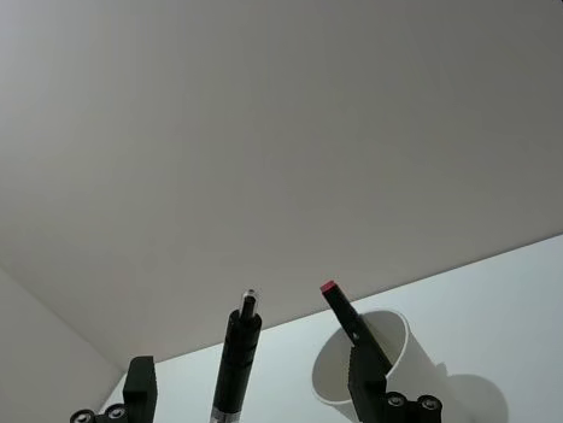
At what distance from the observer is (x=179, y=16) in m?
0.438

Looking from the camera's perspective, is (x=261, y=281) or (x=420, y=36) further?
(x=261, y=281)

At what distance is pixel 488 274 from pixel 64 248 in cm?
58.4

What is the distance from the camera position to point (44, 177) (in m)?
0.621

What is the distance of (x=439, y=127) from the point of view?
17.32 inches

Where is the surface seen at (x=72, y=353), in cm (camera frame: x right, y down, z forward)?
(-37.7, 25.8, 82.1)

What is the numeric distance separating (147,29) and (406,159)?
28.1 centimetres

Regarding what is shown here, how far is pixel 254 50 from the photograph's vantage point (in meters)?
0.442

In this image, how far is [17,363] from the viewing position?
2.437 feet

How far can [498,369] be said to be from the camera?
400 mm

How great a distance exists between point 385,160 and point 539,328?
0.654ft

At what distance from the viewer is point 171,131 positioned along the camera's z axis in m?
0.525

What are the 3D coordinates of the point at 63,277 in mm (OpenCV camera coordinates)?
(-361, 110, 755)

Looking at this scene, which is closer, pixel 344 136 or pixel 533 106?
pixel 533 106

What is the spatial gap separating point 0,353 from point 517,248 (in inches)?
29.93

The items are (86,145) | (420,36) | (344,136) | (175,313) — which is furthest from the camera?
(175,313)

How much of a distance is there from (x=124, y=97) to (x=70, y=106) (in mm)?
79

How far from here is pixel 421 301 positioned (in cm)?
50.6

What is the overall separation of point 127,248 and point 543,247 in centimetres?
51.2

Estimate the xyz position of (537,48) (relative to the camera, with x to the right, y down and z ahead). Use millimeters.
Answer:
(192, -122, 373)

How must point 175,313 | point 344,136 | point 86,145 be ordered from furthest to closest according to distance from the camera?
point 175,313, point 86,145, point 344,136

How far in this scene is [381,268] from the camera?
56.5 centimetres

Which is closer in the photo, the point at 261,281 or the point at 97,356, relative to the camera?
the point at 261,281
